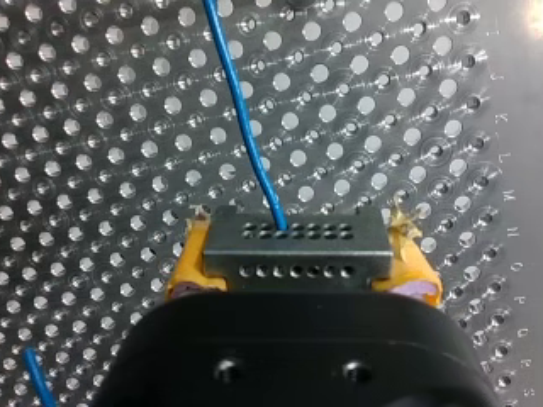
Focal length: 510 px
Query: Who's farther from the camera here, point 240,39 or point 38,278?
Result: Point 38,278.
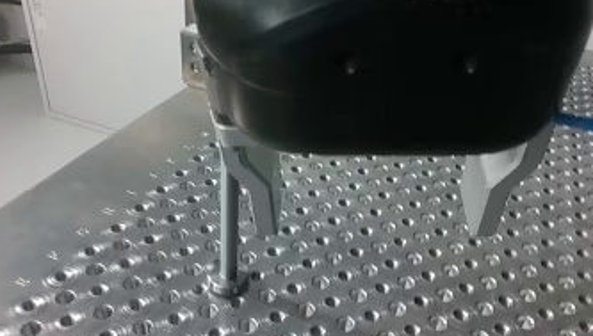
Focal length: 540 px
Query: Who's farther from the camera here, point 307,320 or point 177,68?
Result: Point 177,68.
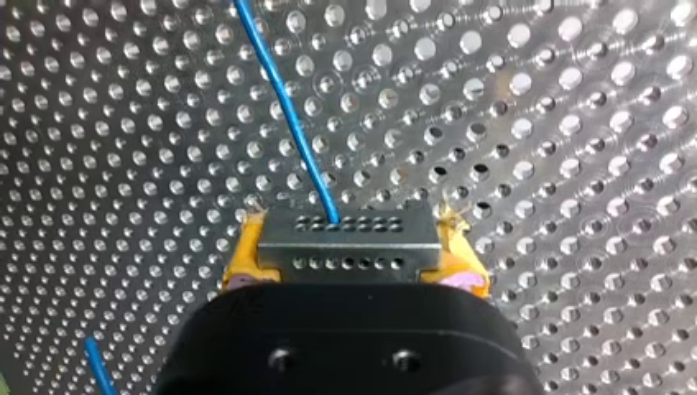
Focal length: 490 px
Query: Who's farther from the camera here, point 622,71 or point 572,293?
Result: Point 572,293.
